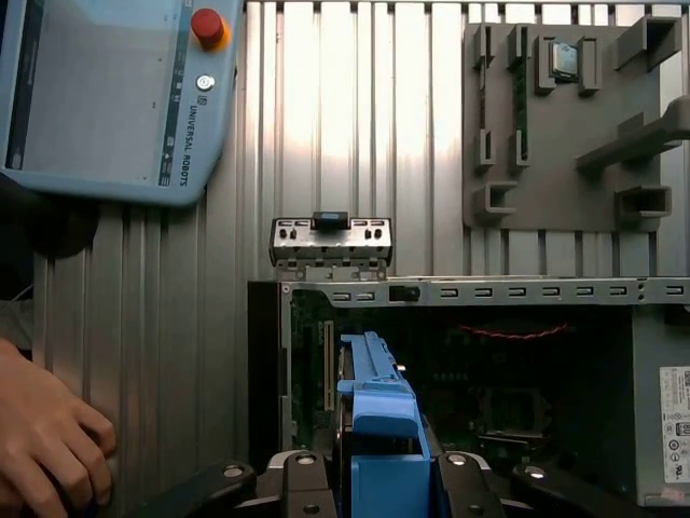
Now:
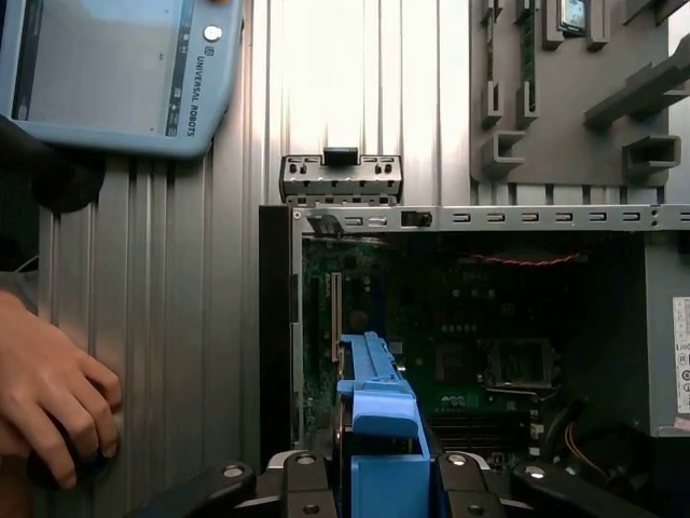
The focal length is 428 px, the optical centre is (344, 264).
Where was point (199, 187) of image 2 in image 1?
[193, 232]
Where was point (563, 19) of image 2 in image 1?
[555, 66]
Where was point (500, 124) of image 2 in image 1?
[492, 171]
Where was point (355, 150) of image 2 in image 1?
[345, 215]
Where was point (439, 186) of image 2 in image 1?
[431, 231]
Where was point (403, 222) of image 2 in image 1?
[391, 297]
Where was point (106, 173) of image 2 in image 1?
[100, 219]
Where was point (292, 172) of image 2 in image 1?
[282, 237]
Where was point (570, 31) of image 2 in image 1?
[563, 78]
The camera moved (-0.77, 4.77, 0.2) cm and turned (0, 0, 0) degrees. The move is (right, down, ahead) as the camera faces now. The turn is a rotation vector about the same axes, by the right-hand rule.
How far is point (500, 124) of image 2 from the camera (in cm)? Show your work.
In image 1: (492, 171)
Lens distortion: small
Corrected for the turn = (492, 171) rotated by (0, 0, 0) degrees = (492, 171)
Parallax in y = 171 - 124 = 47 px
Pixels from centre = 171 - 264 = -93 px
Depth = (focal length · move down - pixels from centre · move ahead) / parallax = (428 · 4.77 - (-93) · 0.2) / 47 = (2041.56 - (-18.6)) / 47 = 2060.16 / 47 = 43.8 cm
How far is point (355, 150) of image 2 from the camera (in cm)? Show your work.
In image 1: (345, 215)
Lens distortion: small
Corrected for the turn = (345, 215) rotated by (0, 0, 0) degrees = (345, 215)
Parallax in y = 215 - 150 = 65 px
Pixels from centre = 215 - 264 = -49 px
Depth = (focal length · move down - pixels from centre · move ahead) / parallax = (428 · 4.77 - (-49) · 0.2) / 65 = (2041.56 - (-9.8)) / 65 = 2051.36 / 65 = 31.6 cm
